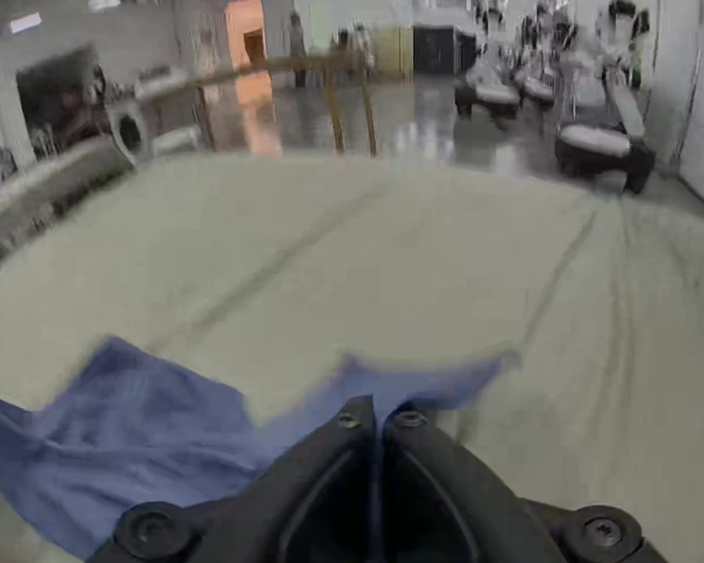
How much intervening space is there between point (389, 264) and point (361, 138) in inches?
104.42

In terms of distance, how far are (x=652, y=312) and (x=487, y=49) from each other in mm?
3345

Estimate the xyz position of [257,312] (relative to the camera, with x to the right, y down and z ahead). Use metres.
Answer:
(-0.115, 0.039, 0.379)

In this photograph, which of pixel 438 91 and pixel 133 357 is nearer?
pixel 133 357

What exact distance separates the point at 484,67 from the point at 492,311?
3.404 m

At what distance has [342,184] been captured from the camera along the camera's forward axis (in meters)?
0.658

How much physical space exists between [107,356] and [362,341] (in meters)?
0.300

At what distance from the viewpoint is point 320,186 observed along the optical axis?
65.6 cm

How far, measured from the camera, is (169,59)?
5289 millimetres

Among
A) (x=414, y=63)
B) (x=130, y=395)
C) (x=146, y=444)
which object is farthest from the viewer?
(x=414, y=63)

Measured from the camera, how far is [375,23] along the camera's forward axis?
17.741ft

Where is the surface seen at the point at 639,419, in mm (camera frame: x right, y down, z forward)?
(270, 139, 202)

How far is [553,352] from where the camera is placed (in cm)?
28.5

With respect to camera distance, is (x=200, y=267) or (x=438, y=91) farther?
(x=438, y=91)

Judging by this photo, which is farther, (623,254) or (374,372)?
(623,254)

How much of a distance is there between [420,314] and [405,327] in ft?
0.084

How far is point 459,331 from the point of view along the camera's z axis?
0.327 m

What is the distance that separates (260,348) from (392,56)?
7.481 m

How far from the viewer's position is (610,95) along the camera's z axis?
4.320ft

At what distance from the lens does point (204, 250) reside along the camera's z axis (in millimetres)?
505

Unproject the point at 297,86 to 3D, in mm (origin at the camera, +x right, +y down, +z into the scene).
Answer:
(-1179, -3914, 5637)

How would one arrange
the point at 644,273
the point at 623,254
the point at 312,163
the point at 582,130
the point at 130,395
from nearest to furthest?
the point at 130,395 → the point at 644,273 → the point at 623,254 → the point at 312,163 → the point at 582,130

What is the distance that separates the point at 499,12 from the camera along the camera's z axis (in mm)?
2098
